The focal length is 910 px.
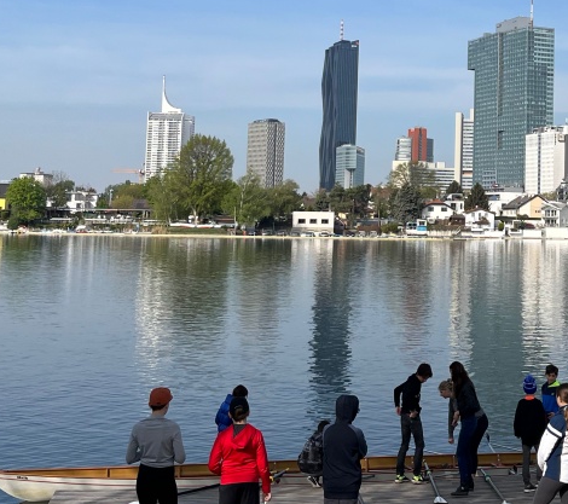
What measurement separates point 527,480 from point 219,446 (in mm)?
6379

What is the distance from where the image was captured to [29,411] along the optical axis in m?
25.3

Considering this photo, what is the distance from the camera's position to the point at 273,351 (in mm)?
37885

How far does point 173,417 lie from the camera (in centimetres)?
2496

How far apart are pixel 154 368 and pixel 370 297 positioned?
3004 cm

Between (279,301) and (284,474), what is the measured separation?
43.4 m

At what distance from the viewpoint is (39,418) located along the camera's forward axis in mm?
24348

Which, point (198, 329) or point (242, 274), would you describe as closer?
point (198, 329)

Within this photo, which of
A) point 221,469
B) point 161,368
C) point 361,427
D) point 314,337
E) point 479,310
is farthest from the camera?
point 479,310

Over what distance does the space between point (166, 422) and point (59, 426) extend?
14872 millimetres

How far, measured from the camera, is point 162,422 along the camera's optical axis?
9.55 meters

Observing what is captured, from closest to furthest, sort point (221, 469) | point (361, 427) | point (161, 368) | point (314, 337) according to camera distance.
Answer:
point (221, 469) → point (361, 427) → point (161, 368) → point (314, 337)

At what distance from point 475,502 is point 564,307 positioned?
45634 millimetres

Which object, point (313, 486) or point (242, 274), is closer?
point (313, 486)

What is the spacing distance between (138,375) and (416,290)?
129 feet

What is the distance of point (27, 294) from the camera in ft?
198

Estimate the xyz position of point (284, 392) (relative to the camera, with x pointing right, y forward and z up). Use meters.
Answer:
(0.02, 28.85, -4.46)

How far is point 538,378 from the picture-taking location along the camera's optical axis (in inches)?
1237

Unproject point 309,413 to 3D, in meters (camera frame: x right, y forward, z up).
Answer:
(0.74, 25.71, -4.59)

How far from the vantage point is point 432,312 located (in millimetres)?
53082

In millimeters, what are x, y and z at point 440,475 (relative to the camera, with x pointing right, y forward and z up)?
(2524, 14617, -3608)

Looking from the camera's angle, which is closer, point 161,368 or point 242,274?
point 161,368

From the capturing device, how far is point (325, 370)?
33.4 metres
